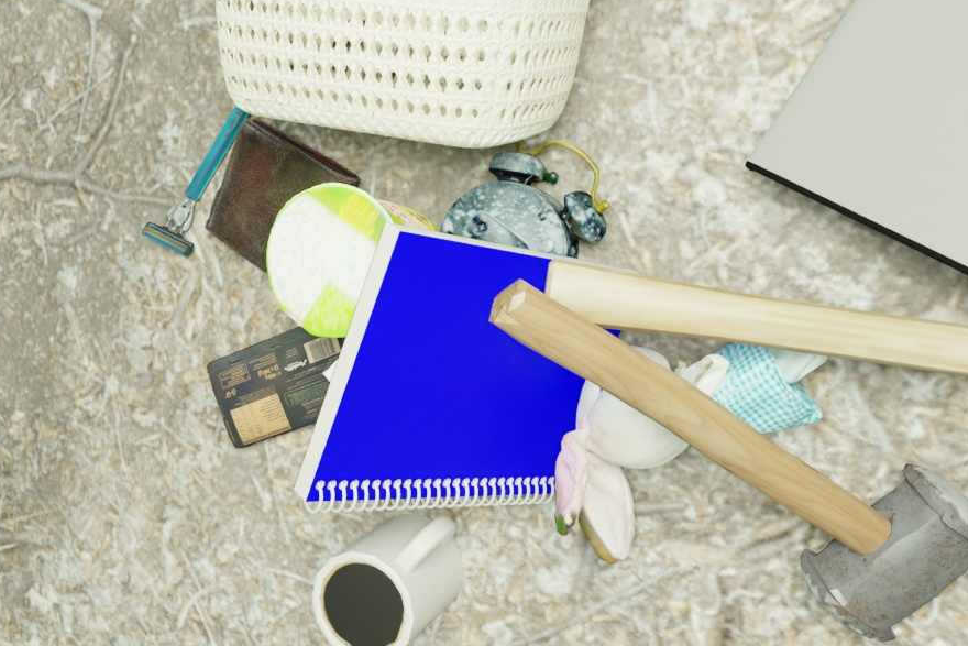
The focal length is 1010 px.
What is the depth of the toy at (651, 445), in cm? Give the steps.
Endpoints: (560, 534), (810, 354)
Actual size ≈ 18.7 cm
Apparent size = √((810 − 560)² + (534 − 354)²) = 308 px
Depth = focal length × actual size ÷ apparent size = 1010 × 18.7 ÷ 308 = 61.3 cm
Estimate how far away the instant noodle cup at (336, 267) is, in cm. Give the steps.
Endpoints: (415, 210), (310, 334)
Actual size ≈ 11.1 cm
Apparent size = √((415 − 310)² + (334 − 210)²) = 162 px
Depth = focal length × actual size ÷ apparent size = 1010 × 11.1 ÷ 162 = 69.2 cm
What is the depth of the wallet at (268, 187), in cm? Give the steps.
Endpoints: (306, 145), (240, 256)
Actual size ≈ 9.7 cm
Apparent size = √((306 − 240)² + (256 − 145)²) = 129 px
Depth = focal length × actual size ÷ apparent size = 1010 × 9.7 ÷ 129 = 75.9 cm
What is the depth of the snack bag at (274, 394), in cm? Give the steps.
Endpoints: (212, 389), (342, 342)
Actual size ≈ 10.6 cm
Apparent size = √((342 − 212)² + (389 − 342)²) = 138 px
Depth = focal length × actual size ÷ apparent size = 1010 × 10.6 ÷ 138 = 77.6 cm
